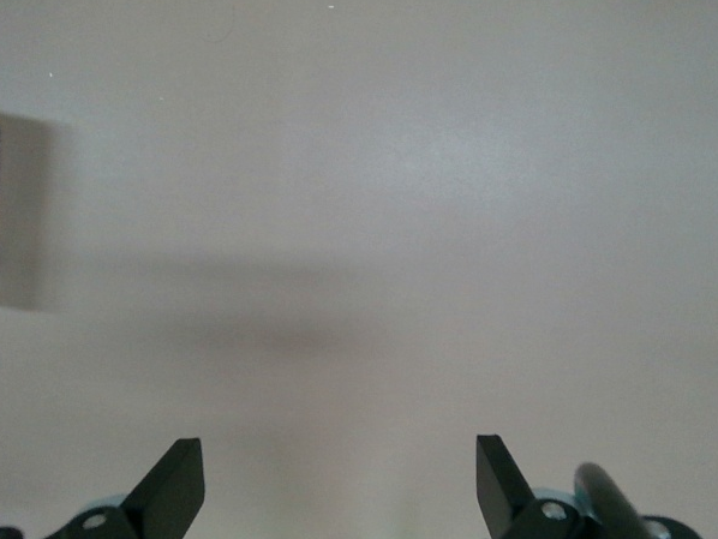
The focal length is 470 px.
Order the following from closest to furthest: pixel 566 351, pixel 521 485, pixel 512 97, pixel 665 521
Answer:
pixel 665 521, pixel 521 485, pixel 512 97, pixel 566 351

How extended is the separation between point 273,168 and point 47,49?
316 millimetres

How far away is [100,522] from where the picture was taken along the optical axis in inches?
4.09

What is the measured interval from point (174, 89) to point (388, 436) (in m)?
0.540

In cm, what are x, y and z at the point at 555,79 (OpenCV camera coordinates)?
(24.5, -23.7, 57.3)

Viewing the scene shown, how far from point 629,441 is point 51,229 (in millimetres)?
843

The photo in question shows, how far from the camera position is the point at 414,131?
0.589 meters

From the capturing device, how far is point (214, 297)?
2.061 ft

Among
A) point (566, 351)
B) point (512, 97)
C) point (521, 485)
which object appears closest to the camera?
point (521, 485)

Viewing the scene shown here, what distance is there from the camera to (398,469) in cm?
65.4

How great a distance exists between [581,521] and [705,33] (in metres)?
0.688

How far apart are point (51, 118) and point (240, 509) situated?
0.591m

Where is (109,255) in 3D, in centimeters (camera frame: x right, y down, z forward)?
(-33.3, -1.9, 62.5)

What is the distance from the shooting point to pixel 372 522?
0.667m

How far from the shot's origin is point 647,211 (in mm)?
591

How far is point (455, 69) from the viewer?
576mm

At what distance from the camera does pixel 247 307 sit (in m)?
0.628

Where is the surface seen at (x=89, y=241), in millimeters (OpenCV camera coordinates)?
(-359, -37, 624)

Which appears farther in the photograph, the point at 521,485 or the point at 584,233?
the point at 584,233

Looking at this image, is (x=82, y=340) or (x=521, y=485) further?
(x=82, y=340)

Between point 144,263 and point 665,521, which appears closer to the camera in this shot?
point 665,521

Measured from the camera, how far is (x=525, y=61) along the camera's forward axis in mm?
572

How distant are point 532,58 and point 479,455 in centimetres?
56.0
